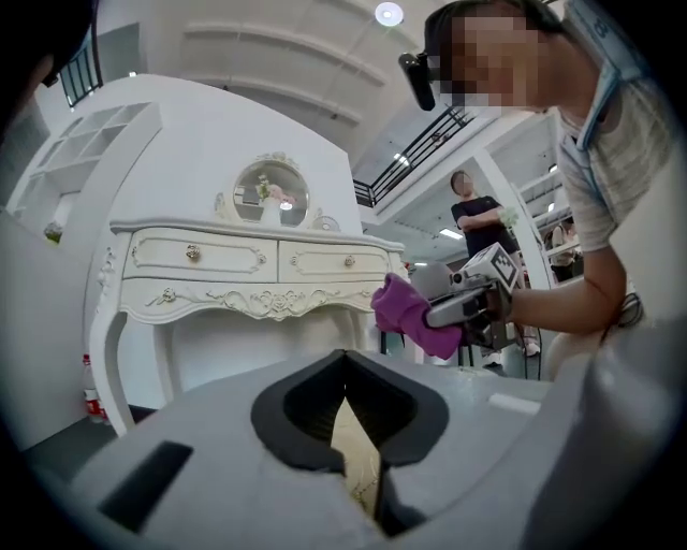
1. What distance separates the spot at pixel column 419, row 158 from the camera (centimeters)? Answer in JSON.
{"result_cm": 273.8}
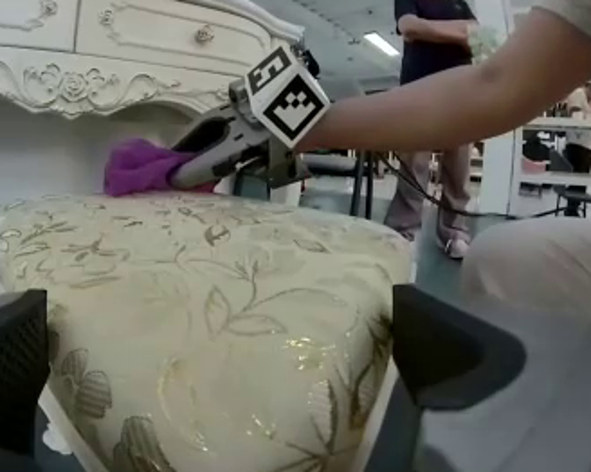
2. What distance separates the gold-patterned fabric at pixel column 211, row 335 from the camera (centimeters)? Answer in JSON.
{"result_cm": 8.7}
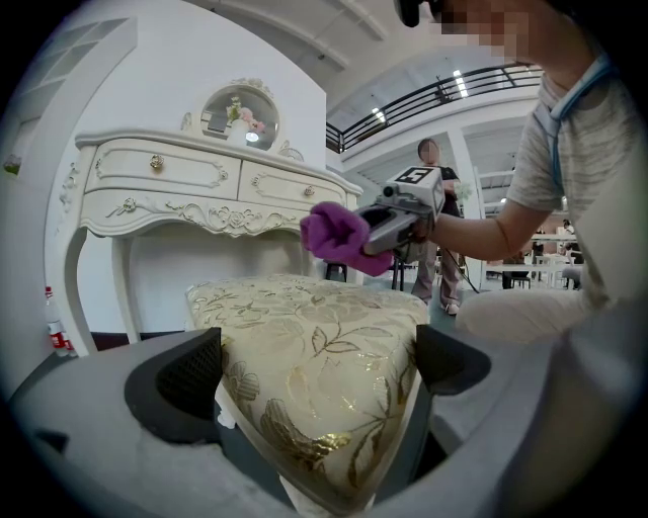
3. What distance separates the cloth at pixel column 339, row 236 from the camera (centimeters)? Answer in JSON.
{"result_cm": 13.6}
